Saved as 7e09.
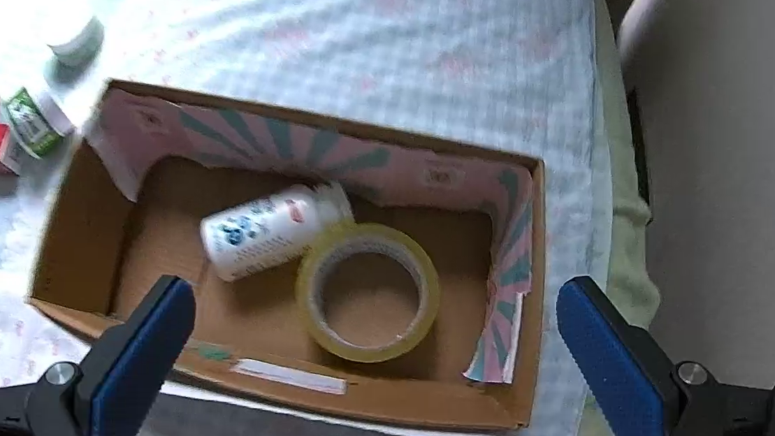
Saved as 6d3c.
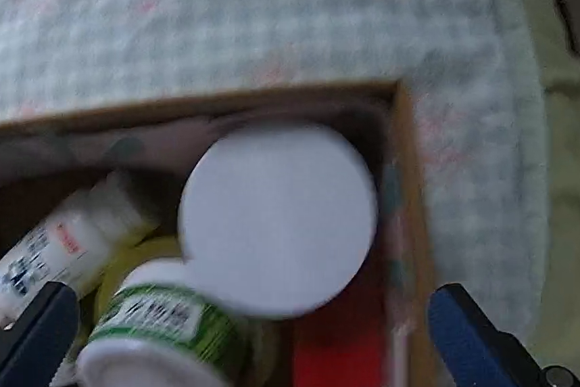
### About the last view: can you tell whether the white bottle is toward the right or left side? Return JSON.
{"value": "left"}

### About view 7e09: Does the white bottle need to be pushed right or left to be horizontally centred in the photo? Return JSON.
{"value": "right"}

